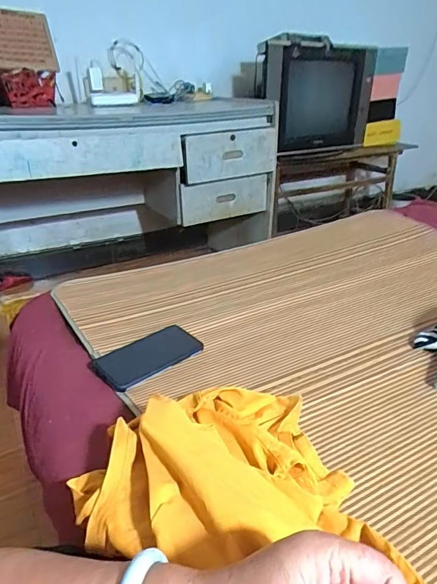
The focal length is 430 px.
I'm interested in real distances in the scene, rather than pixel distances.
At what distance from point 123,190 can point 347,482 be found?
1.596 meters

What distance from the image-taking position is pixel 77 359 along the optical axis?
2.193 feet

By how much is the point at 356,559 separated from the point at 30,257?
201.6 centimetres

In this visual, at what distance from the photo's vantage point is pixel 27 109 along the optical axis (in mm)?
1657

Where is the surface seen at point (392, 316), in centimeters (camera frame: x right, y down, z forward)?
(31.6, 4.5, 77.7)

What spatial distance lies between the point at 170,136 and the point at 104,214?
0.642 metres

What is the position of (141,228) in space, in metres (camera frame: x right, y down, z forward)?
(-0.373, -0.304, 2.112)

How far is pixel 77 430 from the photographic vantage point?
1.738 ft

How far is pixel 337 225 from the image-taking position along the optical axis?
3.809 feet

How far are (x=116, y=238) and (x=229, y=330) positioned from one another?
1450mm

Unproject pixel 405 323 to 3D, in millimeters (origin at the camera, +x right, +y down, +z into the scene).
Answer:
(329, 57, 755)

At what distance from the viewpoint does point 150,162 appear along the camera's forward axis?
4.761 feet

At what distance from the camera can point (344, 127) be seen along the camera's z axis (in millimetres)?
2058

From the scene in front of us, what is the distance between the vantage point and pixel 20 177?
1359 millimetres

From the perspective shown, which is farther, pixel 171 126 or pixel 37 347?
pixel 171 126

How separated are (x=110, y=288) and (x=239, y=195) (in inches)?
37.14

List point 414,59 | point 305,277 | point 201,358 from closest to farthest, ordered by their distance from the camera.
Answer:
point 201,358, point 305,277, point 414,59

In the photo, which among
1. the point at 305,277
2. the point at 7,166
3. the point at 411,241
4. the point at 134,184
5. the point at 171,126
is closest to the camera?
the point at 305,277

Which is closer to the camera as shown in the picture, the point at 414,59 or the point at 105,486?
the point at 105,486

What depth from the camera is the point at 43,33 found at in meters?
1.596

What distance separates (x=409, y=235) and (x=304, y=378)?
25.84 inches

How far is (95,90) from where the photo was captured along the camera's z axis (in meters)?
1.719

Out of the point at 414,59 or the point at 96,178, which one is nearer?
the point at 96,178
